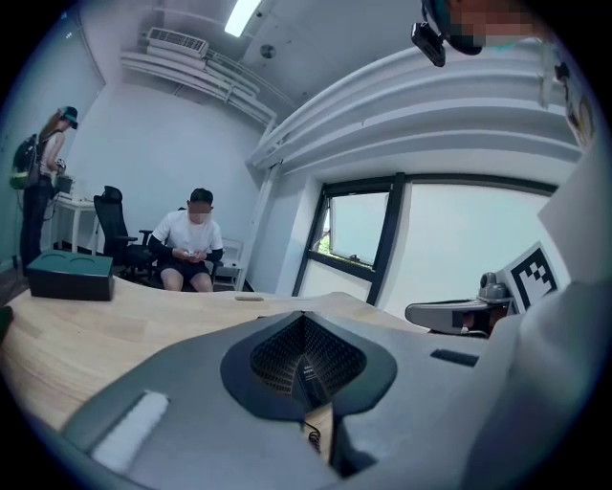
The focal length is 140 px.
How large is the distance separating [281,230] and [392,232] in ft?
3.94

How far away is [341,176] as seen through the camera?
140.6 centimetres

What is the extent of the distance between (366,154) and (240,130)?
2.07 metres

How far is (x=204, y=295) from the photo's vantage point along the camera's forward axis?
0.41 m

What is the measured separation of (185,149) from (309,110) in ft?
5.95

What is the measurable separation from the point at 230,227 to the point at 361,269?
1.93 metres

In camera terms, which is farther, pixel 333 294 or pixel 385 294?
pixel 385 294

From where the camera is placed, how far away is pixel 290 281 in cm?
165.9

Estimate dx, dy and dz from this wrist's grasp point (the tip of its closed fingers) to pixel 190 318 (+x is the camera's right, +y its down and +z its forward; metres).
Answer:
(-0.301, 0.138, 0.177)

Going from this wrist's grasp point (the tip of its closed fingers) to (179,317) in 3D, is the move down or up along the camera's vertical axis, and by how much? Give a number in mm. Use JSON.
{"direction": "down", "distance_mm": 132}

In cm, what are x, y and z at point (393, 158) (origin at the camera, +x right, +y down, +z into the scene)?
(64.2, -62.2, 87.8)

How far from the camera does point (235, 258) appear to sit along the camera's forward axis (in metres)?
2.13

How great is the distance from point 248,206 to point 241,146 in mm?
975

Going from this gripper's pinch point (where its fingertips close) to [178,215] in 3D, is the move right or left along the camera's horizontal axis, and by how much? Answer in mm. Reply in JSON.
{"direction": "left", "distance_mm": 991}

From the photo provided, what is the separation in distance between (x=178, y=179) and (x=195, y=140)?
624mm

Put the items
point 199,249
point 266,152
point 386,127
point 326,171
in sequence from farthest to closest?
point 266,152
point 326,171
point 199,249
point 386,127

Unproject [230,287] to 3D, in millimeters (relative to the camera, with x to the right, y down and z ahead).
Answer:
(-1103, 656, 1951)

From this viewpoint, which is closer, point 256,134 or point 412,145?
point 412,145

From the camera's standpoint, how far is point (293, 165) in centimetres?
185.6

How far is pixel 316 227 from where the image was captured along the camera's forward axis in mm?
1690

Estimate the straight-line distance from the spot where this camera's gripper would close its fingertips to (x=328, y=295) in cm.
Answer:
75.7

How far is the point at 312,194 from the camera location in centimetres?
162.4

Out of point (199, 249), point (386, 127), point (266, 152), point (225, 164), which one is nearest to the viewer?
point (386, 127)

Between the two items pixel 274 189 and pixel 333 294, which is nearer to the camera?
pixel 333 294

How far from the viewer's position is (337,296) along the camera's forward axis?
834 millimetres

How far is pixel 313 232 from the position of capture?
1.69m

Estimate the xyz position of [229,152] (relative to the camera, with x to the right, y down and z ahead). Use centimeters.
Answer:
(-117.3, -138.7, 185.3)
